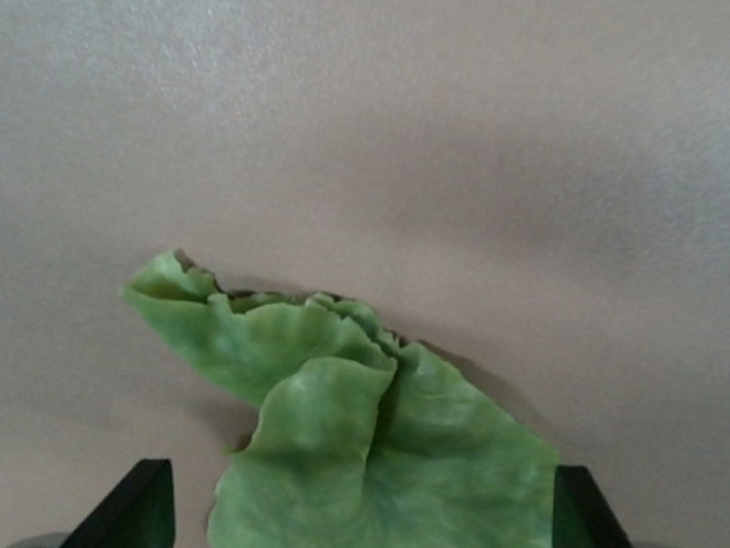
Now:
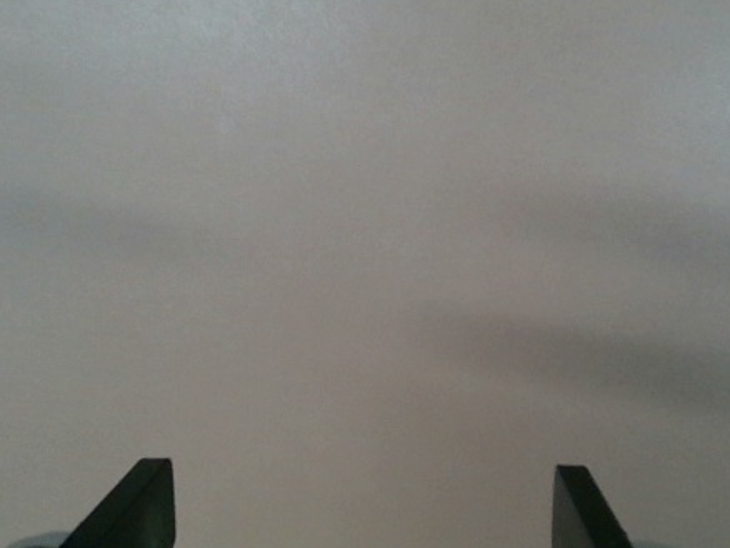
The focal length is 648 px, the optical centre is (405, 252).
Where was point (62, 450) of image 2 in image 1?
out of view
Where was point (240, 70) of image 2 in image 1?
out of view
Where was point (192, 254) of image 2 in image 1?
out of view
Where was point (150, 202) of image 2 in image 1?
out of view
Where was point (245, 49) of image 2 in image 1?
out of view
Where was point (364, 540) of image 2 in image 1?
out of view
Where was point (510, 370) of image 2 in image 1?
out of view
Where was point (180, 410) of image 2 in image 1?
out of view
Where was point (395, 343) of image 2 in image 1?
out of view
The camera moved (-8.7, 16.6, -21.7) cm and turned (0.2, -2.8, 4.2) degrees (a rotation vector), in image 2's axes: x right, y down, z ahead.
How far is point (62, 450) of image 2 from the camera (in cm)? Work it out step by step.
Same point in image 1: out of view, so can't triangulate
Depth by eye ≈ 48.7 cm
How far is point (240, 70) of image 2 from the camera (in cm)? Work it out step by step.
Same point in image 1: out of view, so can't triangulate
Depth by eye ≈ 41.2 cm
